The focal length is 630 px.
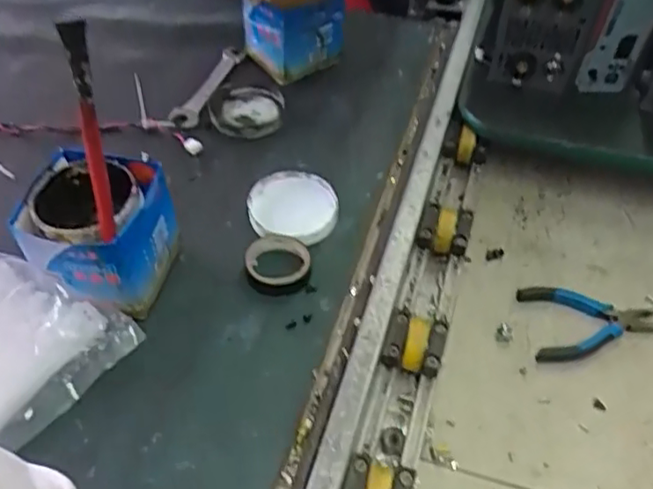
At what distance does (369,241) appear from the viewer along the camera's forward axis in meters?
0.624

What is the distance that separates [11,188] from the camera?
0.638 metres

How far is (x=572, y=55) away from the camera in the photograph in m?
0.726

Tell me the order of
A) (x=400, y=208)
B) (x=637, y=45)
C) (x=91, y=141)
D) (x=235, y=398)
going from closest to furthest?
(x=91, y=141)
(x=235, y=398)
(x=400, y=208)
(x=637, y=45)

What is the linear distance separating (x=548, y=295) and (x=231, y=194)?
34.5cm

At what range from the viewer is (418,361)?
1.862ft

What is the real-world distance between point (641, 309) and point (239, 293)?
1.345ft

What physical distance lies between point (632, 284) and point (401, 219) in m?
0.265

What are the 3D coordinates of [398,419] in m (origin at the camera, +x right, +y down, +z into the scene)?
(0.065, 0.157, 0.563)

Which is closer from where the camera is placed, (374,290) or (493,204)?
(374,290)

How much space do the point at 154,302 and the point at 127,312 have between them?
25mm

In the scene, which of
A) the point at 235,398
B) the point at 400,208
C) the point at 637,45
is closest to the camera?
the point at 235,398

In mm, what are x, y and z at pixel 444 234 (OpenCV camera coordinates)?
(121, -10, 641)

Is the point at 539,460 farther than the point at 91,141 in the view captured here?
Yes

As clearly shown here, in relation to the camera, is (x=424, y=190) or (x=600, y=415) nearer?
(x=600, y=415)

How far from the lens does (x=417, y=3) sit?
1050mm

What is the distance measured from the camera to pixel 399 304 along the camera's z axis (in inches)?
23.38

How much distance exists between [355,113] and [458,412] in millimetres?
391

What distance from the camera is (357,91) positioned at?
2.572 ft

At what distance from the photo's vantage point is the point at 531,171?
2.534 ft

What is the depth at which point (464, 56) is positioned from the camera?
0.828 m

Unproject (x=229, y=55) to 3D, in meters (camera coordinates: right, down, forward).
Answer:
(-0.122, -0.236, 0.784)

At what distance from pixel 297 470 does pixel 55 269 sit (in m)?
0.242
